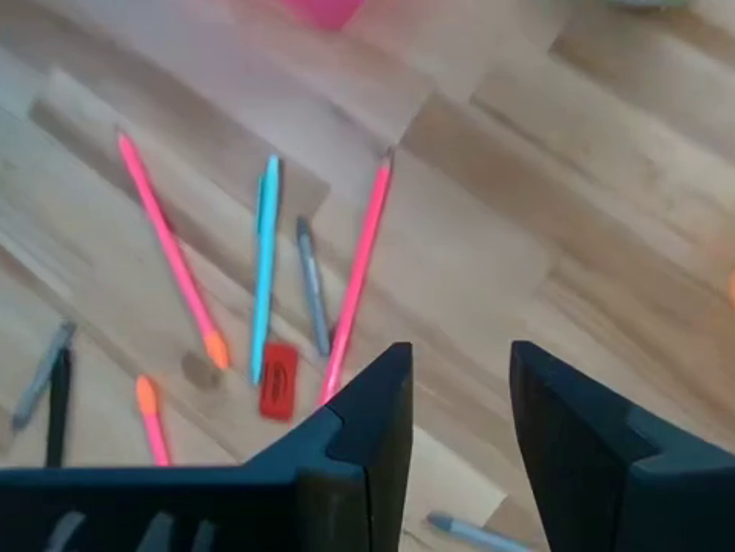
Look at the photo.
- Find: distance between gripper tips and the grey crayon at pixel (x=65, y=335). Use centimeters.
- approx. 35.7 centimetres
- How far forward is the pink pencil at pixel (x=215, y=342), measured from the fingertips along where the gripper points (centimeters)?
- approx. 19.0 centimetres
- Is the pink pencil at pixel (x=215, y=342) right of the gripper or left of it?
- left
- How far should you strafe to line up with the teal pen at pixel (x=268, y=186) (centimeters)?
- 10.8 centimetres to the left
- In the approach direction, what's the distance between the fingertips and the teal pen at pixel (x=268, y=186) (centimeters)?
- approx. 22.0 centimetres
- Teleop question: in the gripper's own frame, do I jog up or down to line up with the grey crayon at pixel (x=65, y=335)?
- down
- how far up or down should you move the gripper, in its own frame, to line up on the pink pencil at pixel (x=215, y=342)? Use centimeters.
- 9.8 centimetres down
